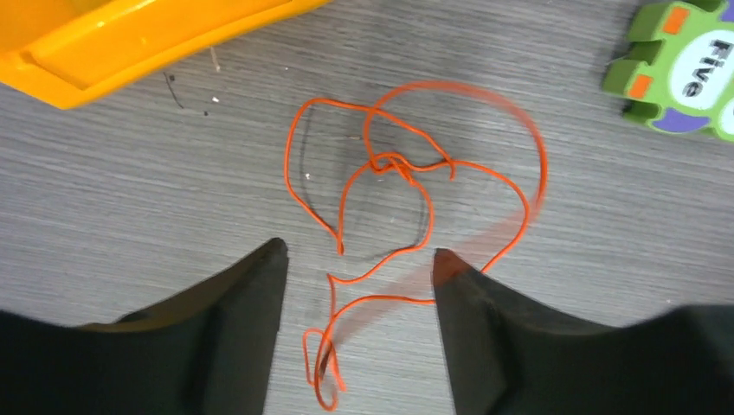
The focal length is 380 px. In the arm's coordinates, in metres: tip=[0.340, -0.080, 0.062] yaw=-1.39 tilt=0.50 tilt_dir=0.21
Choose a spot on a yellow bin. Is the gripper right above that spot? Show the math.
Yellow bin: at (82, 47)
Where the gripper would land: (361, 208)
Gap right in the picture ≈ -0.096 m
Gap up in the picture ≈ 0.075 m
Picture right, in the arm's axes = (cos(yaw), sin(yaw)) = (cos(-1.39), sin(-1.39)) = (0.180, -0.984)
Picture up, in the arm's axes = (-sin(yaw), cos(yaw)) = (0.984, 0.180)
Move = gap right · picture right + gap up · picture up = -0.096 · (0.180, -0.984) + 0.075 · (0.984, 0.180) = (0.057, 0.108) m
Target = tip + move = (0.340, -0.080) + (0.057, 0.108) = (0.397, 0.028) m
Distance to move = √(0.057² + 0.108²) = 0.122 m
Lined up (within 0.02 m)? 0.122 ≥ 0.02, so no
